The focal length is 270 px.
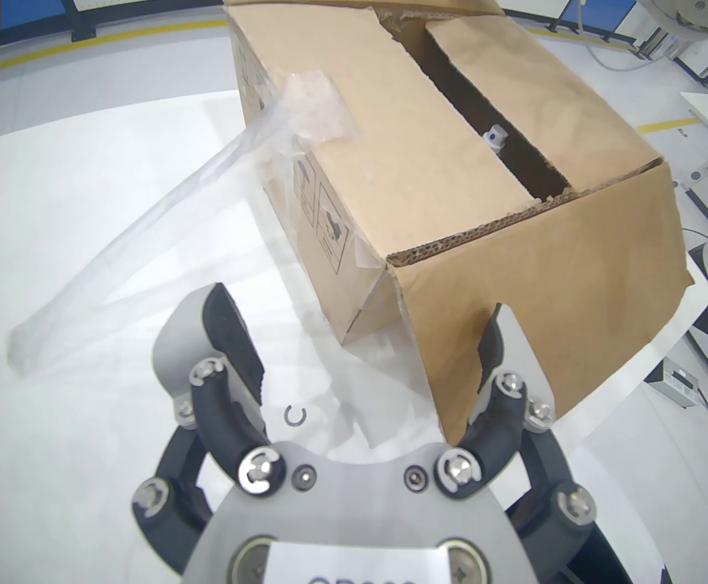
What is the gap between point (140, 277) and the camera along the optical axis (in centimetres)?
24.5

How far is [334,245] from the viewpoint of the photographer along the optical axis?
0.15 meters

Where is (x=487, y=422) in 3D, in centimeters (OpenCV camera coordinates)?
(3.5, 3.6, 7.2)

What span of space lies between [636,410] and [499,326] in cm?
151.4

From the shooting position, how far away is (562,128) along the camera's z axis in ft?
0.60

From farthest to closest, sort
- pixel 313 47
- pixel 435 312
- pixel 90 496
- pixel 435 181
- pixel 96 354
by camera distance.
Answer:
pixel 96 354, pixel 90 496, pixel 313 47, pixel 435 181, pixel 435 312

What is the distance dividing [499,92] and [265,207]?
0.25m

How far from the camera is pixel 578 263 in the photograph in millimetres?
139

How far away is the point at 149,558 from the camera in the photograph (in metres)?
0.17

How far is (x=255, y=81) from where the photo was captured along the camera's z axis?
166mm

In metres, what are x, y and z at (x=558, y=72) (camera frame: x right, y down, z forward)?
(0.174, -0.195, 0.214)

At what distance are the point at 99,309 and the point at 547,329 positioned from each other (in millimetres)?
349

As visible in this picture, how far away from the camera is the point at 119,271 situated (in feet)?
0.80

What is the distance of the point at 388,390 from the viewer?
24.9 cm

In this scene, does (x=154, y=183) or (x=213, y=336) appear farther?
(x=154, y=183)

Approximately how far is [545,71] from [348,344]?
0.990 feet

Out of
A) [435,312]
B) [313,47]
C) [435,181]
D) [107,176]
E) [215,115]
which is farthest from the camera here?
[215,115]

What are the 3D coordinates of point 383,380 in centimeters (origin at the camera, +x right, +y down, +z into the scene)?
(2.2, 8.4, 25.2)

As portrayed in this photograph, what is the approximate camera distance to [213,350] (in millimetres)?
79

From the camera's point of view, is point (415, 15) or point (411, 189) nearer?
point (411, 189)

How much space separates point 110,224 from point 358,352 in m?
0.29

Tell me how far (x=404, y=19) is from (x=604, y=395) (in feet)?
1.44

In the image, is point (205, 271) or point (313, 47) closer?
point (313, 47)
